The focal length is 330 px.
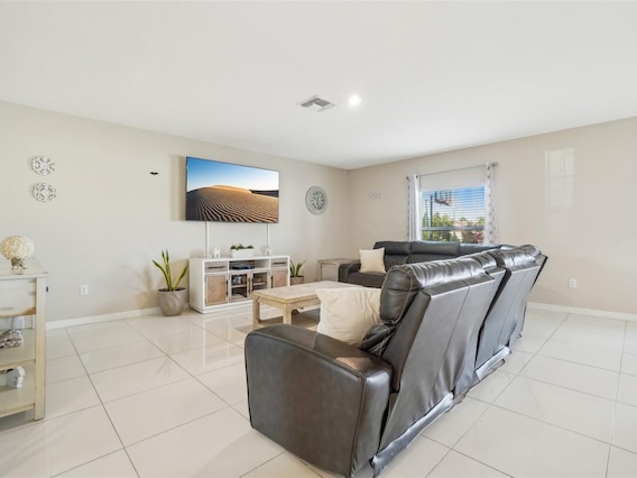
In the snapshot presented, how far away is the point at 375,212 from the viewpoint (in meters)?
6.68

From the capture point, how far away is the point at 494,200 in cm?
496

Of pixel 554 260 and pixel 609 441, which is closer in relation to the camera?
pixel 609 441

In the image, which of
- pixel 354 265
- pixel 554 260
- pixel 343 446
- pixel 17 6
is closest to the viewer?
pixel 343 446

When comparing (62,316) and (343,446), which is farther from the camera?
(62,316)

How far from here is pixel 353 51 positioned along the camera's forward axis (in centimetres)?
249

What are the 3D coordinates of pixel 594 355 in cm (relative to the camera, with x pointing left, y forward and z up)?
(-247, 281, -103)

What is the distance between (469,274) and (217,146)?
4525 millimetres

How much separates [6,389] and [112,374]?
61 cm

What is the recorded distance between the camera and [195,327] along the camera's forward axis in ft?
12.8

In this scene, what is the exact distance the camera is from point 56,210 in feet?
12.9

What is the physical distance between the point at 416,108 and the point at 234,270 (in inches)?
128

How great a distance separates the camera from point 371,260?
5.38 meters

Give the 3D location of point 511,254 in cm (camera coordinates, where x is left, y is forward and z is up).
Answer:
(-142, 234, -11)

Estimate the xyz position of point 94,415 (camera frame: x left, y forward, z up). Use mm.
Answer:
(1334, 2041, -1058)

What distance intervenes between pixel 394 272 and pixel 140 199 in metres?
4.13

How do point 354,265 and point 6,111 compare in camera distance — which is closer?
point 6,111

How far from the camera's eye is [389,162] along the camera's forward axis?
638cm

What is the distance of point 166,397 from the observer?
7.37 feet

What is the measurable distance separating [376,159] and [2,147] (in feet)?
16.9

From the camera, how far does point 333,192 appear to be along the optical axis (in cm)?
691

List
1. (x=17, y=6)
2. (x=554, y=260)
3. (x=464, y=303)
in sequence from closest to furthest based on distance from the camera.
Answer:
(x=464, y=303), (x=17, y=6), (x=554, y=260)

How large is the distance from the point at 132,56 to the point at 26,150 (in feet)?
6.89
